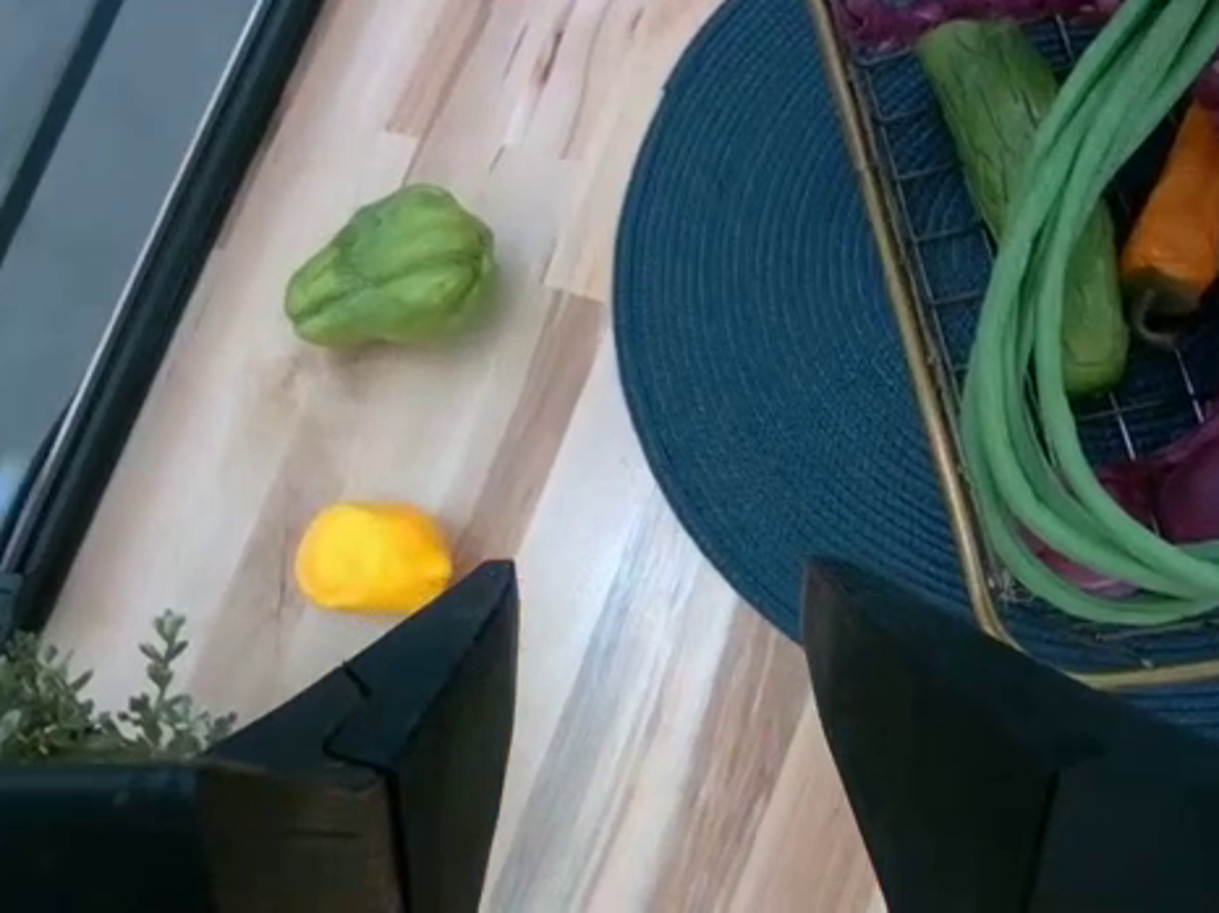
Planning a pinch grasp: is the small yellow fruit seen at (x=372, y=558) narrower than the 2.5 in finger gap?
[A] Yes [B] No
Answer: A
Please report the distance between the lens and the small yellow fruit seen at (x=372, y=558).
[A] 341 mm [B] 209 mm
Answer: A
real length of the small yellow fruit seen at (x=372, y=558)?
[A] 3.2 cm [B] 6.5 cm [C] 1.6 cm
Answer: B
